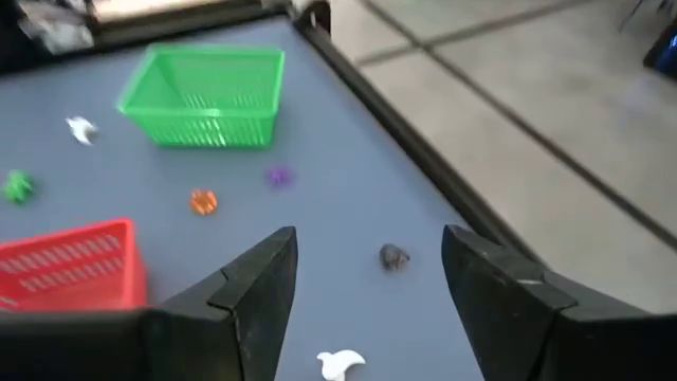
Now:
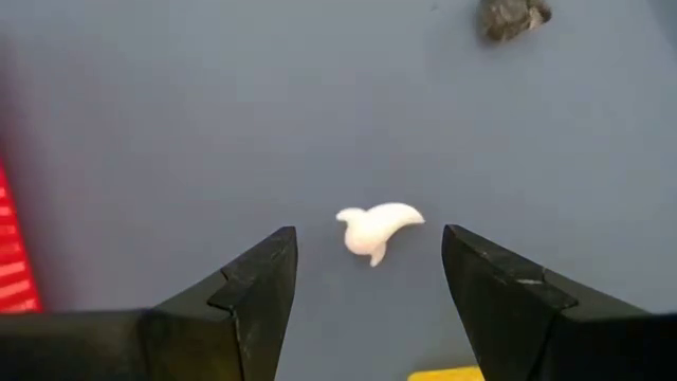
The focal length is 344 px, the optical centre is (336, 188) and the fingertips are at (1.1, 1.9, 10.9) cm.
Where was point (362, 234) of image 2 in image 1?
[331, 368]
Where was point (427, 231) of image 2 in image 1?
[369, 366]
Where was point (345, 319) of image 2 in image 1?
out of view
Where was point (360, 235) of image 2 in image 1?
[330, 369]
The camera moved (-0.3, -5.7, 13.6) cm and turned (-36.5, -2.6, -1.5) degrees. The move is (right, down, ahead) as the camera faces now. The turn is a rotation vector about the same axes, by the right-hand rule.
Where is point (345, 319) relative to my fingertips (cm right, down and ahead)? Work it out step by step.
Same point in image 1: out of view, so can't triangulate
Depth by eye ≈ 13.6 cm
Right of the camera = (x - centre x) × depth / focal length = (345 - 336) × 13.6 / 344 = 0.4 cm
Down from the camera = (y - centre y) × depth / focal length = (319 - 188) × 13.6 / 344 = 5.2 cm
Offset = (right, down, depth) - fingertips = (0.4, 5.2, 13.6) - (1.1, 1.9, 10.9) = (-0.7, 3.3, 2.7) cm
Between the fingers? no
